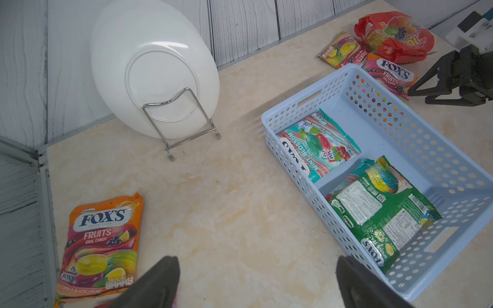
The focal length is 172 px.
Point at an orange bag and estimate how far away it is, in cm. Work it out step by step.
Position in the image: (101, 245)
Endpoints: (66, 242), (137, 250)
Apparent span = sqrt((137 - 66)^2 + (250 - 242)^2) = 71 px
True span ≈ 12.5 cm
Distance = focal length * true span / apparent span = 172 * 12.5 / 71 = 30.3 cm
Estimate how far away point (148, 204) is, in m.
0.348
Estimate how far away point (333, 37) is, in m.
0.531
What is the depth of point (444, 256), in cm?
23.6
